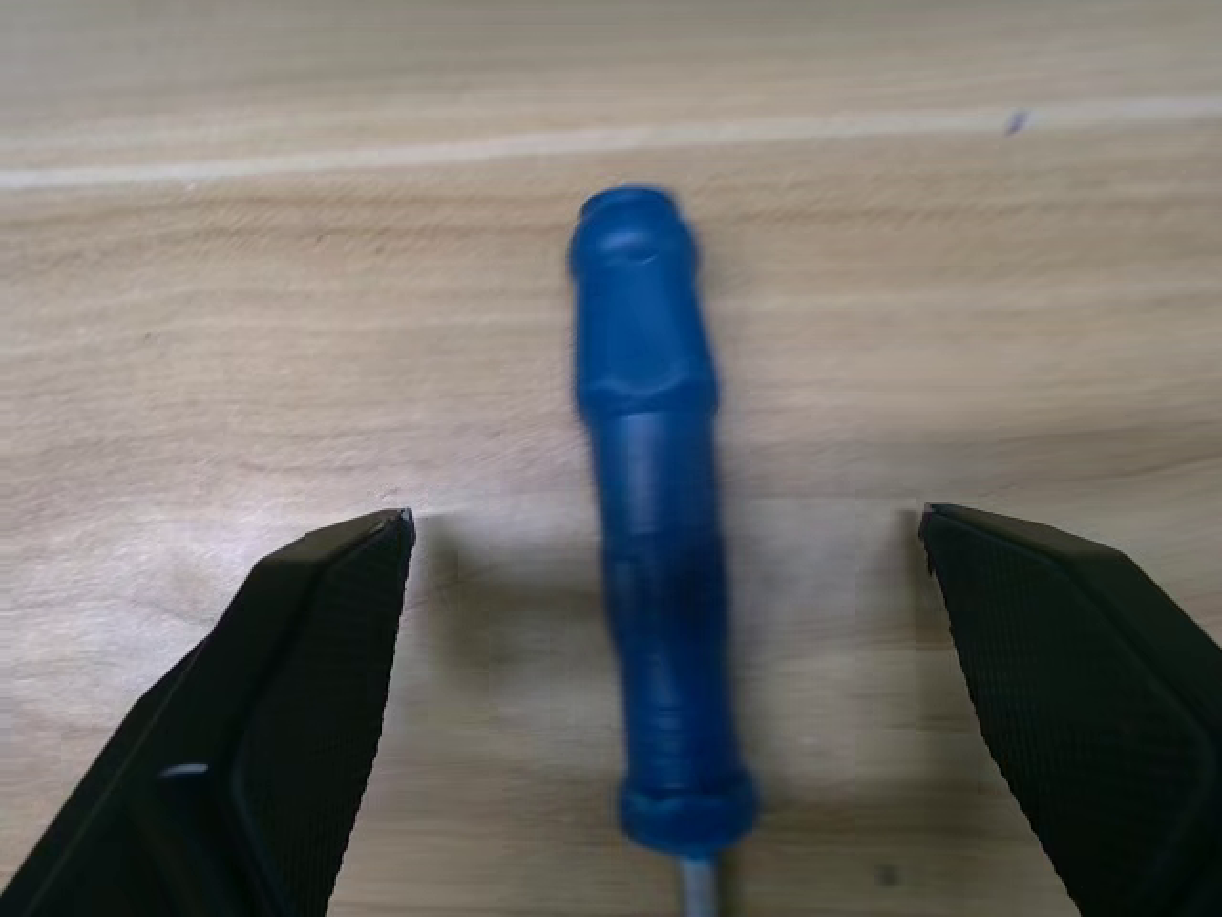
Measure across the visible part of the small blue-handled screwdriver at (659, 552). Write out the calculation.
Real size ~ 1.7 cm
Edge pixels: (601, 558), (723, 546)
Apparent size = sqrt((723 - 601)**2 + (558 - 546)**2) = 123 px
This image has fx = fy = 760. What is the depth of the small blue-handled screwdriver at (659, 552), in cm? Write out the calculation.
Distance = focal length * real size / apparent size = 760 * 1.7 / 123 = 10.5 cm
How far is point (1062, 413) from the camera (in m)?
0.113
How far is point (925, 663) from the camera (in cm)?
10.8
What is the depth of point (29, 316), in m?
0.126
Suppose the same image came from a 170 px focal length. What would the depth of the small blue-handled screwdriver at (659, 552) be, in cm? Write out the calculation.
Distance = focal length * real size / apparent size = 170 * 1.7 / 123 = 2.3 cm
